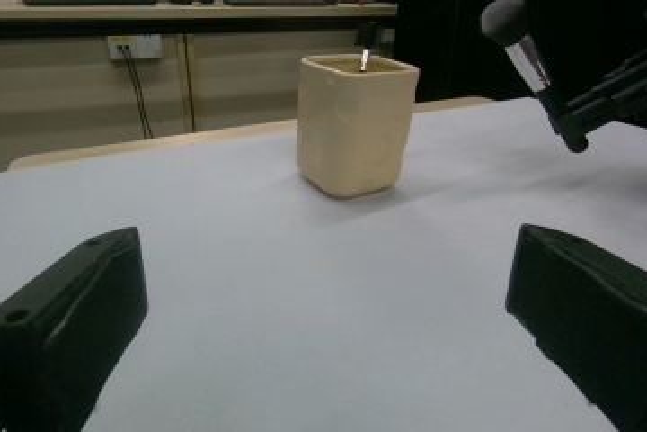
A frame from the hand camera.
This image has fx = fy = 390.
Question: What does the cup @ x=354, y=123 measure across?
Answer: about 0.097 metres

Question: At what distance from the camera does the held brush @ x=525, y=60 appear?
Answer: about 0.342 metres

